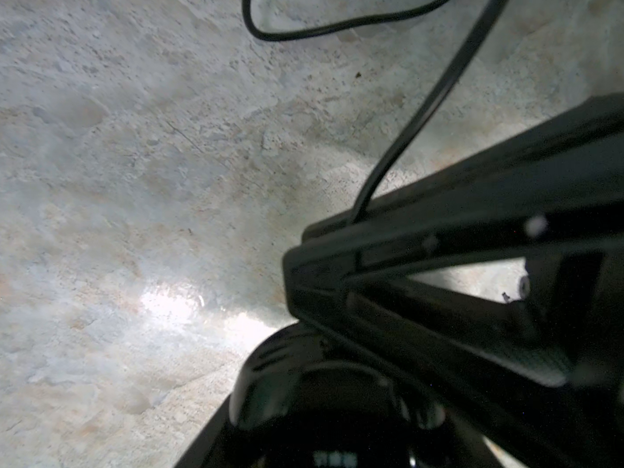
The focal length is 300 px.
Prompt: Calculate the distance from the spot at (3, 307) to the spot at (431, 87). (in centimeters)
Response: 20.3 cm

Prompt: What's the z-distance of the spot at (291, 63) from the camera (centimeters)?
Response: 12.6 cm

Prompt: depth of the spot at (431, 87)
(in centimeters)
Response: 13.5 cm

Prompt: the depth at the spot at (572, 23) (centimeters)?
Response: 13.8 cm

Prompt: I'd like the distance from the camera to the spot at (210, 312). (in centimeters)
Response: 14.3 cm

Prompt: How far from the camera would you say the spot at (3, 307) is (centimeters)?
Response: 13.1 cm

Prompt: If I'm looking through this camera, how far away is the spot at (129, 423) (centimeters)?
Response: 14.8 cm

Prompt: The spot at (291, 63) from the spot at (129, 423), distance (centimeters)?
Response: 17.1 cm

